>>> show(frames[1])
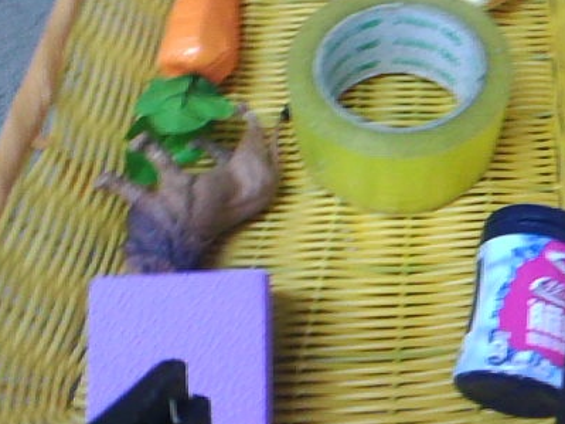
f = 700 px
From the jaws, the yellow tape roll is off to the right as seen in the photo.
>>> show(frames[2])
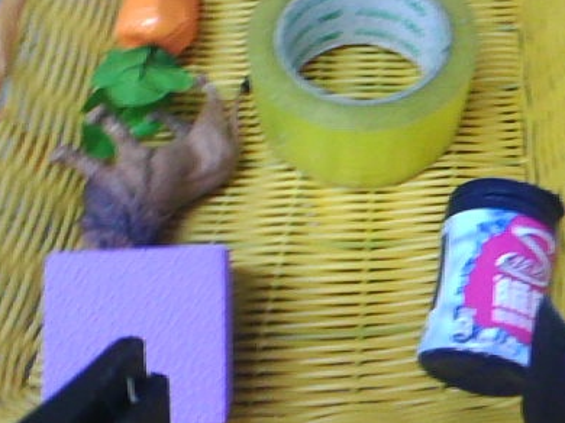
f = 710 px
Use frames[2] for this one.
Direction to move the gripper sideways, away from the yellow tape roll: left.
